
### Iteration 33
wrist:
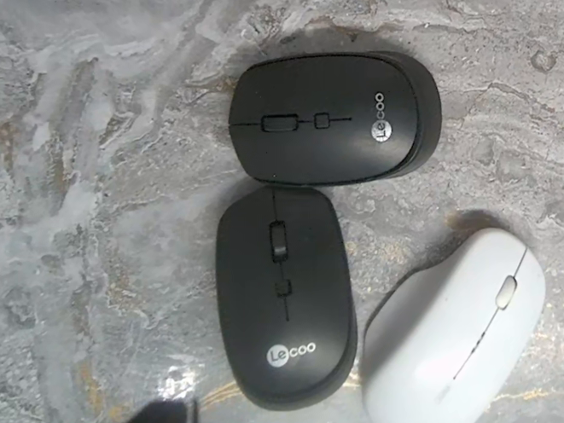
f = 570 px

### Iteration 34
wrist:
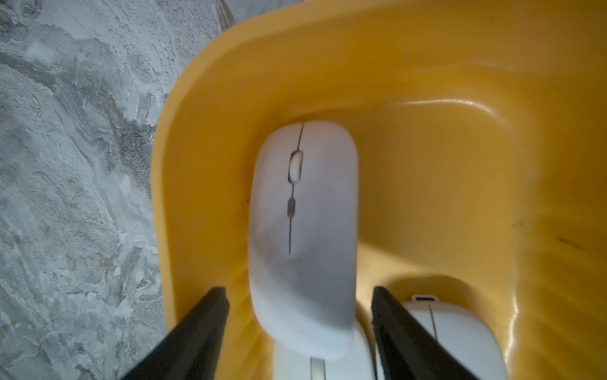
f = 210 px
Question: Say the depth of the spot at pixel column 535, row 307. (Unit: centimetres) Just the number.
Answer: 10.3

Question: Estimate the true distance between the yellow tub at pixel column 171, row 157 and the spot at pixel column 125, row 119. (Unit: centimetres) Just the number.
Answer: 13.0

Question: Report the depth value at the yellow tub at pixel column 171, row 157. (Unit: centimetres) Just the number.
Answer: 7.7

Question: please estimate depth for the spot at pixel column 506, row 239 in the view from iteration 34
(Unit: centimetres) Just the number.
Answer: 10.5

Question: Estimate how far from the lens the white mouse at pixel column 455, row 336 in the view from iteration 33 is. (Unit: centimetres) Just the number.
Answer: 26.9

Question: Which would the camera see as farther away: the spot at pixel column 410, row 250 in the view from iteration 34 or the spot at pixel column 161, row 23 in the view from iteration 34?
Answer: spot at pixel column 161, row 23 in the view from iteration 34

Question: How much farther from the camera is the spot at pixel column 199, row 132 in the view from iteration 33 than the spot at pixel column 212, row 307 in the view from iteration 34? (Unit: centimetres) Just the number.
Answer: 21.1

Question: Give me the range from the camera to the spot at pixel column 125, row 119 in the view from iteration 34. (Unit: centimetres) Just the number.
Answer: 16.4

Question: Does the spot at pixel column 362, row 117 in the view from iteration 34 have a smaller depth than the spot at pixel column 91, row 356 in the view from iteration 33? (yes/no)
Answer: Yes

